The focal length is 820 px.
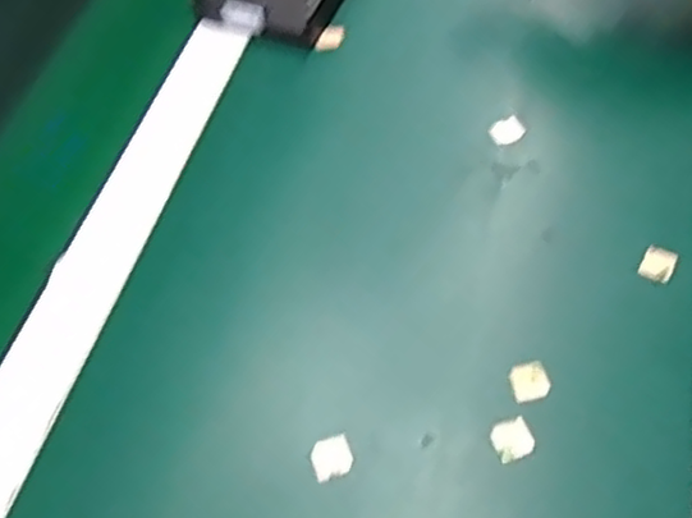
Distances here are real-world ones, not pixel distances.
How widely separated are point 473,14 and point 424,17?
0.035m

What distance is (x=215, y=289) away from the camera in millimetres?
514

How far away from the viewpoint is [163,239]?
0.505 meters

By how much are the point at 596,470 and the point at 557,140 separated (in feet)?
0.729

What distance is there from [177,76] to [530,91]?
0.795 feet

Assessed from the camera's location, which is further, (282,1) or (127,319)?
(282,1)

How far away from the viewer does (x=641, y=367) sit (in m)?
0.536

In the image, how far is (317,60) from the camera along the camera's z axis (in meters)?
0.550

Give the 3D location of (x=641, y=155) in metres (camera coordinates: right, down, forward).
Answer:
(0.198, -0.069, 0.543)

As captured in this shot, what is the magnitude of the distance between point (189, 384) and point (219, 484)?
0.200ft

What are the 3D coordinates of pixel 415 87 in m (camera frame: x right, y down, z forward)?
(0.048, -0.119, 0.565)

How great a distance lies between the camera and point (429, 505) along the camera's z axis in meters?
0.499

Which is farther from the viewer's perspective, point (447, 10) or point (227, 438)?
point (447, 10)

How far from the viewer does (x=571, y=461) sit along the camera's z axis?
1.672ft

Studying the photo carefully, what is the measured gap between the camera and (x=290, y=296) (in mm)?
536

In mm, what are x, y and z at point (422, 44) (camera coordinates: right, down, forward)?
(54, -151, 573)

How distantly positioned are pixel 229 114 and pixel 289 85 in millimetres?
45

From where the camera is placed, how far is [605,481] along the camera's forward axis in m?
0.500

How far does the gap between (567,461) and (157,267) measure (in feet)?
0.920

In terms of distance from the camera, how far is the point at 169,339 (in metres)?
0.487
